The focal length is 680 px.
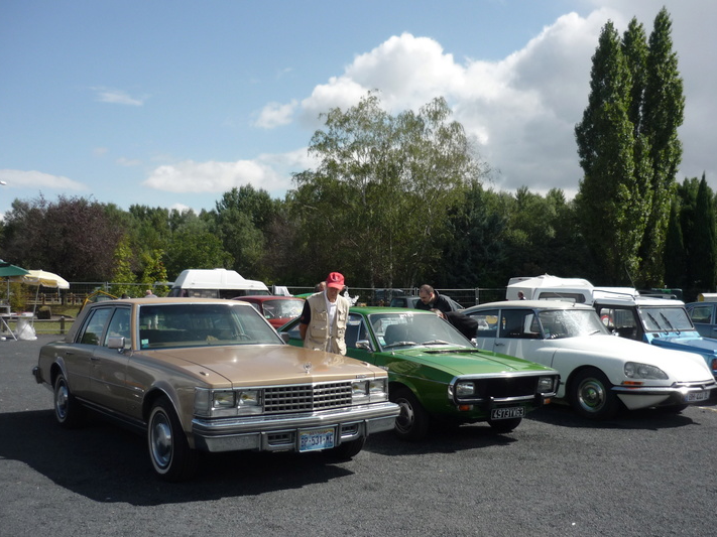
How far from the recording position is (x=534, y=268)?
45396 millimetres

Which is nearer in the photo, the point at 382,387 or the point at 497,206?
the point at 382,387

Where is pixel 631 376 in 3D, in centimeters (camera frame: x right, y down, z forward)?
(350, 138, 865)

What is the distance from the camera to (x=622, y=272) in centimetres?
3899

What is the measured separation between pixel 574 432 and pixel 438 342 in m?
1.97

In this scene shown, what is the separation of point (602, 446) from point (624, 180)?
111 ft

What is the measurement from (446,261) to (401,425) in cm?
3537

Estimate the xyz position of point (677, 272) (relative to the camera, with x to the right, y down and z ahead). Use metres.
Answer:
(20.14, 0.26, 42.62)

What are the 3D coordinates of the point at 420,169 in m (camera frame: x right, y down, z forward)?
(3.61, -5.79, 39.92)

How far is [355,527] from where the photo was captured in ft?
15.5

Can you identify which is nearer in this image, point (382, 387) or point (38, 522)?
point (38, 522)

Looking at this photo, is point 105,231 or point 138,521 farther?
point 105,231

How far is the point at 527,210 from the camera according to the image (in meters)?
65.0

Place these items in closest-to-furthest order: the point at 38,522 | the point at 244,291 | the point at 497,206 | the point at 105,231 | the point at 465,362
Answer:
the point at 38,522, the point at 465,362, the point at 244,291, the point at 105,231, the point at 497,206

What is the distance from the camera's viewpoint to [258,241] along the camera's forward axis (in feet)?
249

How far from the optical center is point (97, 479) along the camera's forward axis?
19.4ft

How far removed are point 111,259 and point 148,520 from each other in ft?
116

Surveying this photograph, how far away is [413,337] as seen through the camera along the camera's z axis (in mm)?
8399

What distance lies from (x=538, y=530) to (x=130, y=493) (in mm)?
3166

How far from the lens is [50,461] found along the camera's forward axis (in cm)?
648

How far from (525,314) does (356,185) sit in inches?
1217

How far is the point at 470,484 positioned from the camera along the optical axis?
5891mm

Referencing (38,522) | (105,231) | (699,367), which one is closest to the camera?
(38,522)
